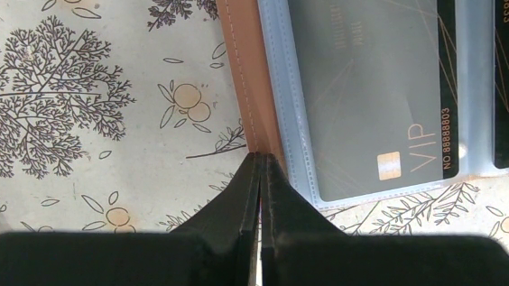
1. For a grab at the centre of this view, which way would the grab be too far relative to the thin credit card at (371, 2), left or right?
Left.
2. Which way must the camera pan, right or left, for the card holder at (408, 78) to leave the frame without ever passing the middle?
Left.
